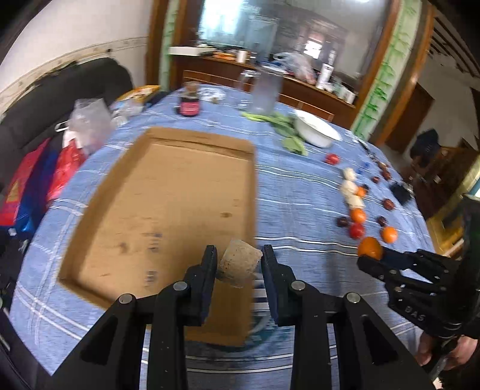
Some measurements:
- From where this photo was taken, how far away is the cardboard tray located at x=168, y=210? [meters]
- 0.235 meters
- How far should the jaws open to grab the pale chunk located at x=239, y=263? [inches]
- 0.9 inches
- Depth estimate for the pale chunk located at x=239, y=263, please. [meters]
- 0.101 meters
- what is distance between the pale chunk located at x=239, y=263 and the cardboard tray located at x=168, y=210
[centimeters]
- 16.6 centimeters
